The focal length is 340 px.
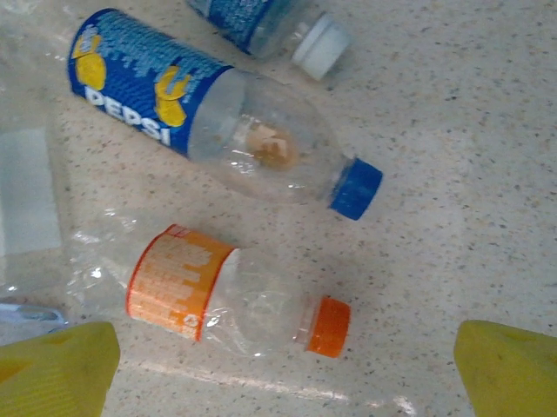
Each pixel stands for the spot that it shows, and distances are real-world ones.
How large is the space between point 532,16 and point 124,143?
26.6cm

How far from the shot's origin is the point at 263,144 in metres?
0.166

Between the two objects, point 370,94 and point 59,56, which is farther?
point 370,94

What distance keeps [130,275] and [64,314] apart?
111mm

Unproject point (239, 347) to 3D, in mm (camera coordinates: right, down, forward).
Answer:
(-20, 67, 168)

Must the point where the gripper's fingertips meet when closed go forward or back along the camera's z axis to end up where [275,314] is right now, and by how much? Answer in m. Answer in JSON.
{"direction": "forward", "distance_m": 0.078}

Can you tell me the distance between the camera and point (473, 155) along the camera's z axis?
0.667ft

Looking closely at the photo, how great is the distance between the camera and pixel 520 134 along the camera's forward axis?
200 millimetres

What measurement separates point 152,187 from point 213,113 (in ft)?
0.296

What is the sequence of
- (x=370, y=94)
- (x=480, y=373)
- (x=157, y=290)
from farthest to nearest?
(x=370, y=94)
(x=157, y=290)
(x=480, y=373)

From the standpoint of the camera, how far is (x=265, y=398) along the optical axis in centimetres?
21.9

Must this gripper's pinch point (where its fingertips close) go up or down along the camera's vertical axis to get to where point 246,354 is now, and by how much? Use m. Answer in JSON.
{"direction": "down", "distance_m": 0.037}

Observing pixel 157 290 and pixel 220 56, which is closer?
pixel 157 290

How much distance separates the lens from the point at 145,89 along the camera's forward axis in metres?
0.168

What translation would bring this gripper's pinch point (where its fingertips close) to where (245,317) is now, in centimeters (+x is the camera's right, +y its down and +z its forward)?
(-1.8, 1.7, 7.5)

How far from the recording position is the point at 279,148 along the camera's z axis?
6.60 inches

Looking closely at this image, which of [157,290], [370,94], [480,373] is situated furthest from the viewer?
[370,94]

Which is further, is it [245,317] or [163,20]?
[163,20]

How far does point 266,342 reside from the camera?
17.0cm

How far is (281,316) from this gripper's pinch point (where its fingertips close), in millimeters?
82

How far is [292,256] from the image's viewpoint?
0.713 ft

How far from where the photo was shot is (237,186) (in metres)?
0.180

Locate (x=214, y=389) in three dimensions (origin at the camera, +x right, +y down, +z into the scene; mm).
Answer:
(-43, 118, 224)

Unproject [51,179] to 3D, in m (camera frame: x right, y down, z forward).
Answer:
(-0.161, -0.023, 0.238)

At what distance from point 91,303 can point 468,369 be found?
17.9 cm

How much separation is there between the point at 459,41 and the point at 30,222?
30.9 cm

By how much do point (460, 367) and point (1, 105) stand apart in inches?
12.30
